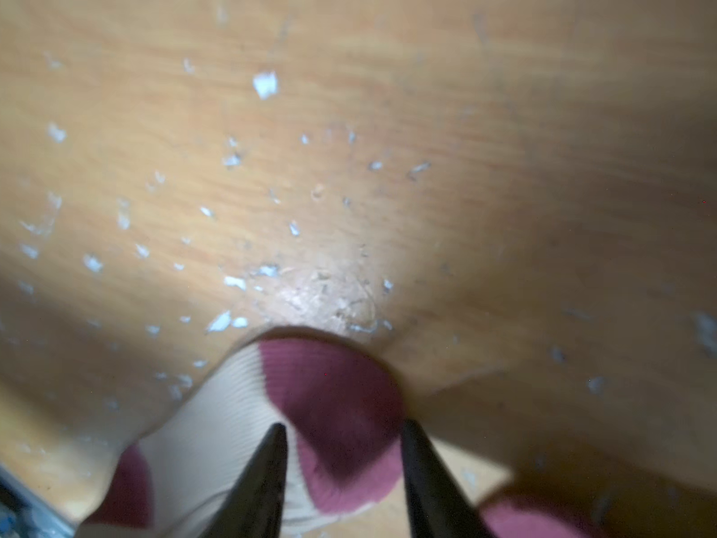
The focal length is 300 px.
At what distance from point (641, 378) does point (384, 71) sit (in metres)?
0.093

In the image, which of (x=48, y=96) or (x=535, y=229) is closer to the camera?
(x=535, y=229)

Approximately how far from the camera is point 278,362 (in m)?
0.104

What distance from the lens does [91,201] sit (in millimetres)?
116

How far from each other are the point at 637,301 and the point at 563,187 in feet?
0.097

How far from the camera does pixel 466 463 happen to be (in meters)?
0.099

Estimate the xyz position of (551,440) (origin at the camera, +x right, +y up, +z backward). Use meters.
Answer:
(0.053, -0.044, -0.089)

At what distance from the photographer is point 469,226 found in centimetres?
8.0

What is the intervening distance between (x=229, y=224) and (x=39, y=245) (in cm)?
11.7

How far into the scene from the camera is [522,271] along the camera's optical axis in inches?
3.11

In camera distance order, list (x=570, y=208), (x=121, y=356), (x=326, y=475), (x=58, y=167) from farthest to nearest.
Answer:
(x=121, y=356) > (x=58, y=167) > (x=326, y=475) > (x=570, y=208)

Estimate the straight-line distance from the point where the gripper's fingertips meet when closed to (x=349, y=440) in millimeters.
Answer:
5

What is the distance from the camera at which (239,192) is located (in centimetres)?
9.6

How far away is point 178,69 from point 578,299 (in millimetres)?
128

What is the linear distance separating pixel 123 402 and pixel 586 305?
20.1 cm

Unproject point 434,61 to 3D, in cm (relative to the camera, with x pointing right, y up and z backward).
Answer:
(1.7, 4.5, -7.2)

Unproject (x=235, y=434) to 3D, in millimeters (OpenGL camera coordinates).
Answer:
(-50, -63, -119)

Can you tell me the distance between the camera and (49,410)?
0.177m

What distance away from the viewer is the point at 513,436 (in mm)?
92

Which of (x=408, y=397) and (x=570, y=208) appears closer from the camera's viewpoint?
(x=570, y=208)

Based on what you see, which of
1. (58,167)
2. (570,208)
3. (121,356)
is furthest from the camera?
(121,356)

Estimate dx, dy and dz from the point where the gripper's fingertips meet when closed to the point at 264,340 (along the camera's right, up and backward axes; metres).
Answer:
(-0.027, 0.026, -0.014)

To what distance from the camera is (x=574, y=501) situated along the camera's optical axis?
92mm

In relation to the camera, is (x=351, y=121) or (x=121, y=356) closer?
(x=351, y=121)

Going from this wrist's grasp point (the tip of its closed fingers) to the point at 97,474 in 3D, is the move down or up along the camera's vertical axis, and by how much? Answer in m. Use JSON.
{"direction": "down", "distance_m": 0.073}

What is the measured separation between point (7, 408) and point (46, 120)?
0.214m

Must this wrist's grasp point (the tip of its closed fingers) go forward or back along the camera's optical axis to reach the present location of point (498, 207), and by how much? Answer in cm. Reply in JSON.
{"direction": "back", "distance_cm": 1.8}
